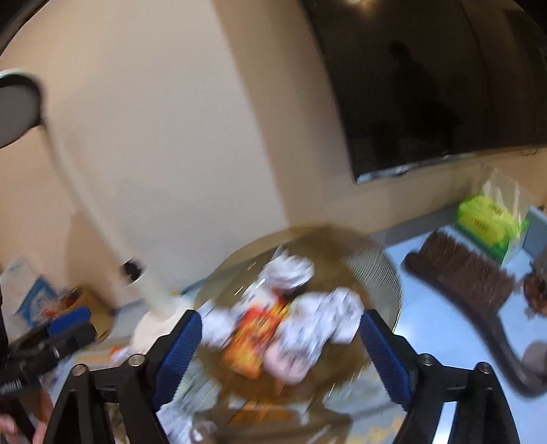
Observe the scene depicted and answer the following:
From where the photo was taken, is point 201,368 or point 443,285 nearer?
point 443,285

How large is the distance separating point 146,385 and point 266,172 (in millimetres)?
311

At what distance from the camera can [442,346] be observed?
0.184m

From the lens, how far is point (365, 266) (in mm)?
291

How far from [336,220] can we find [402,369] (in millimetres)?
337

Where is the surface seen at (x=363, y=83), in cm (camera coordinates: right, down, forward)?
(8.8, -14.3, 18.7)

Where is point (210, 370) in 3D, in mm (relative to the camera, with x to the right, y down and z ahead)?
(-70, 160, 204)

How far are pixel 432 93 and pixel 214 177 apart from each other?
0.318 m

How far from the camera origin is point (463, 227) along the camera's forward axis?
31.6 centimetres

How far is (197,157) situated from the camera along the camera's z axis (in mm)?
314

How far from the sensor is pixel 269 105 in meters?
0.288

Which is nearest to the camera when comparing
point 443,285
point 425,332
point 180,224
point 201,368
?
point 425,332

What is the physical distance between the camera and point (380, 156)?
8.84 inches

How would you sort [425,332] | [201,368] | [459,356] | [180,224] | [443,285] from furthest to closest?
1. [180,224]
2. [201,368]
3. [443,285]
4. [425,332]
5. [459,356]

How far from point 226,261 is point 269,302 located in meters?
0.100

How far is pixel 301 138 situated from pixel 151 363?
0.317 m

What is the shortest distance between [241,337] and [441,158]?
33.0 centimetres

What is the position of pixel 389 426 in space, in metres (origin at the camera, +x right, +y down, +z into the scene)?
(0.118, 0.200, 0.136)

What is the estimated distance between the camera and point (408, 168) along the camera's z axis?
0.230m

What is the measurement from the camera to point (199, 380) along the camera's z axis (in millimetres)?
252

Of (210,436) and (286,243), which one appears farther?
(286,243)

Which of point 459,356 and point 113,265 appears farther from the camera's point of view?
point 113,265

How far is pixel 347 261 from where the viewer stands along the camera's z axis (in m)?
0.321
